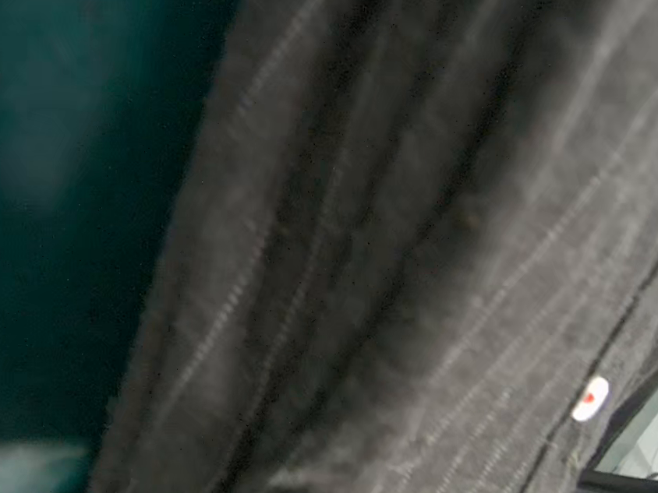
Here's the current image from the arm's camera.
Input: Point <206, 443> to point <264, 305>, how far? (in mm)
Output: 22
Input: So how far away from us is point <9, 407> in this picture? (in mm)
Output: 72
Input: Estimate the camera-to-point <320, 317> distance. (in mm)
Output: 77
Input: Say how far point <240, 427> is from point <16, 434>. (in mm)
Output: 35
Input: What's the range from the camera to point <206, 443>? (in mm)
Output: 76
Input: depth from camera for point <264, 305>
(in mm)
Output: 76
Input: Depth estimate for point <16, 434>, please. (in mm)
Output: 74
